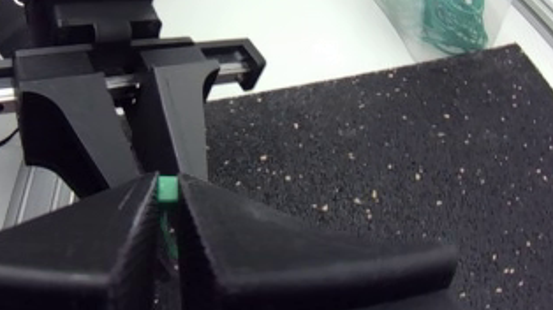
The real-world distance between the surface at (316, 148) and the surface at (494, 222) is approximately 20 cm.
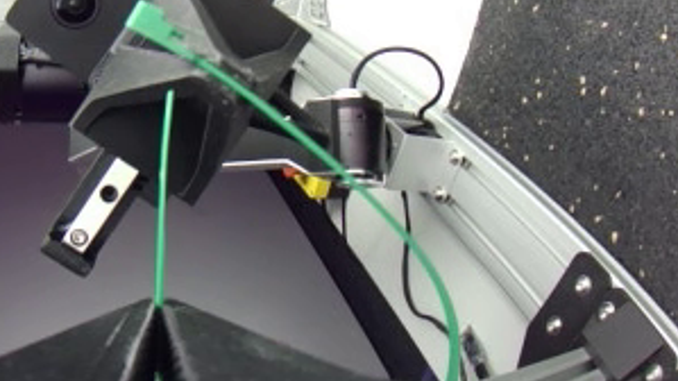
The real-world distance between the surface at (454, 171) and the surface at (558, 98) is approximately 12 cm.
